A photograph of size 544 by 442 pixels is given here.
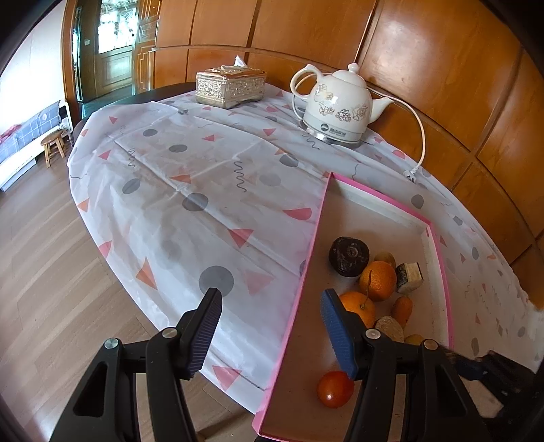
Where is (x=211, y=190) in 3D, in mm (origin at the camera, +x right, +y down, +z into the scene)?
(-72, -56, 244)

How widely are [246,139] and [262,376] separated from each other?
1.124ft

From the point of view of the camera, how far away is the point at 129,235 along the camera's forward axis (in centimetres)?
19.5

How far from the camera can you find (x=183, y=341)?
68 millimetres

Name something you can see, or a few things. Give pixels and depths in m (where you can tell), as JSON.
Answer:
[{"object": "patterned tablecloth", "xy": [190, 183], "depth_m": 0.245}, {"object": "gold tissue box", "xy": [231, 86], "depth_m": 0.401}, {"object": "white electric kettle", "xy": [335, 111], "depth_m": 0.356}, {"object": "oranges", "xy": [377, 279], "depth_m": 0.168}, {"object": "cord", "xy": [423, 142]}, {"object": "floor", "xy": [44, 272]}]

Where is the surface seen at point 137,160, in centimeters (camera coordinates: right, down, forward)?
(-20.4, -11.7, 25.7)

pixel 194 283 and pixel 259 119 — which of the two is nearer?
pixel 194 283

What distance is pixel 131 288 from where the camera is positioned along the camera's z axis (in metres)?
0.177

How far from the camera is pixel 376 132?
464 millimetres

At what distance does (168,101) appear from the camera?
0.449m

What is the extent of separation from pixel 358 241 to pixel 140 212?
0.788 feet

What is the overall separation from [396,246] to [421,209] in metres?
0.166

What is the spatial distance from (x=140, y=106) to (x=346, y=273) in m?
0.600

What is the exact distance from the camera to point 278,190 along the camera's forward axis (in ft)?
0.888

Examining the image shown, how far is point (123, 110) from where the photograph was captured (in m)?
0.350

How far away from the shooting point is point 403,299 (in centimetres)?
17.5

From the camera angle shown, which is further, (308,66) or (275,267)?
(308,66)

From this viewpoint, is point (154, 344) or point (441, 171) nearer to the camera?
point (154, 344)
